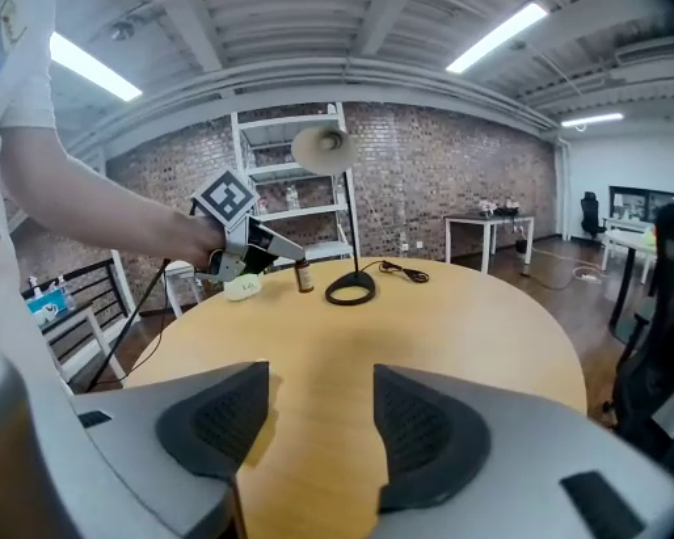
**Question:** I need the actual distance from the spot at pixel (x=373, y=192) to the spot at pixel (x=401, y=185), not the on-screen one. Tell me briefly.
**Answer:** It comes to 17.0in.

**Question:** Could you estimate how far the spot at pixel (x=403, y=277) is from the camera? Tell me briefly.
**Answer:** 25.5in.

**Question:** depth of the spot at pixel (x=468, y=239)
Tell me briefly.
**Answer:** Roughly 115.3in.

